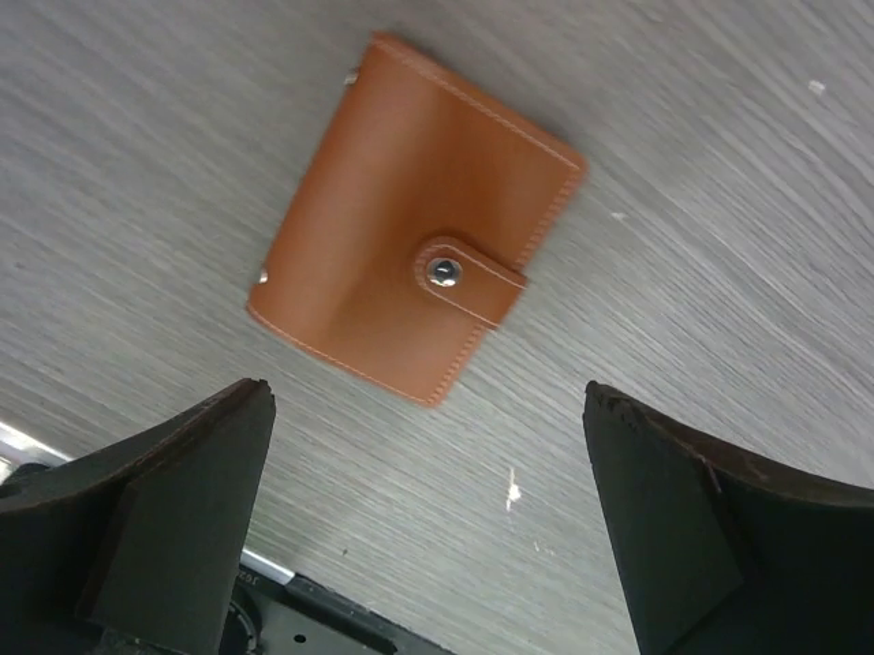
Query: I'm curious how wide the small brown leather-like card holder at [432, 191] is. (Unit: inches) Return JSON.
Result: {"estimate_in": 3.2}
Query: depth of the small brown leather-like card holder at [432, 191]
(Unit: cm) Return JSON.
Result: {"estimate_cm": 16.9}
